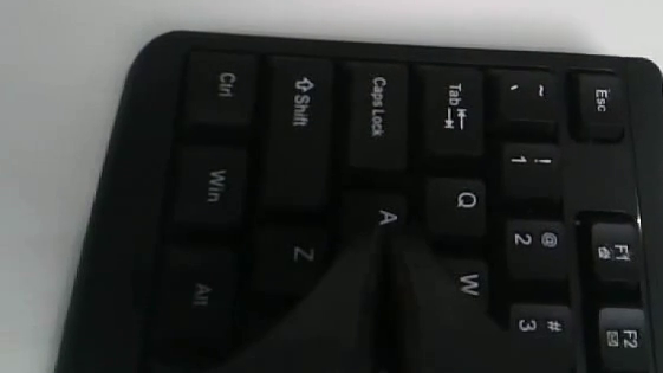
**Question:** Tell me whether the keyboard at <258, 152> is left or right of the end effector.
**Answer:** left

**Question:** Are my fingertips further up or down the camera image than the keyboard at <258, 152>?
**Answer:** down

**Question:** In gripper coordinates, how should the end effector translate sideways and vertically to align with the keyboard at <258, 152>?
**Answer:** 0.030m to the left / 0.021m up

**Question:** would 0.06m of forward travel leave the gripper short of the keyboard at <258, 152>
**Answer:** no

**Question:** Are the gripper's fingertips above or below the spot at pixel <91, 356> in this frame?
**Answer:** above

